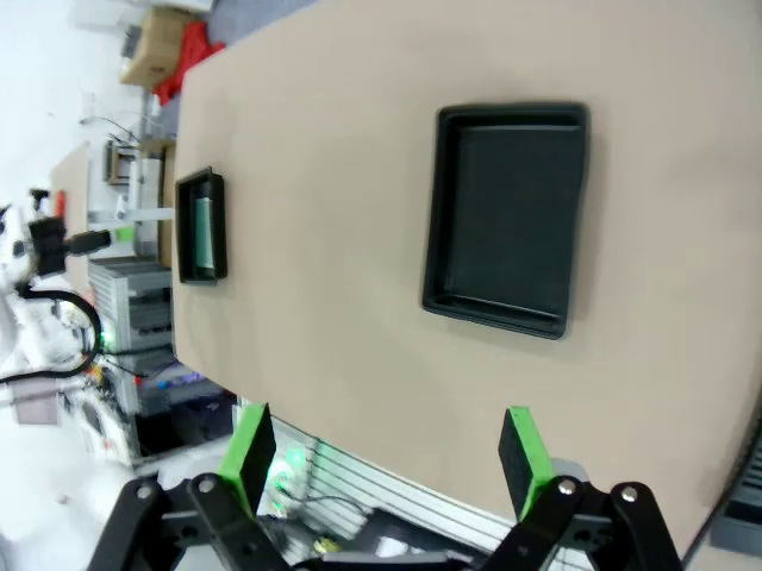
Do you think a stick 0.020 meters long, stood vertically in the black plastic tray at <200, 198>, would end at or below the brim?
Yes
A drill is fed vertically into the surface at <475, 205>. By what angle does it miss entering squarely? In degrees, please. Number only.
1
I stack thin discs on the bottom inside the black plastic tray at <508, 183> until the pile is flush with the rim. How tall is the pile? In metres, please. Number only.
0.029
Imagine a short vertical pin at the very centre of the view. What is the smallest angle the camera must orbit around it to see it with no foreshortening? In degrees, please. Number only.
52
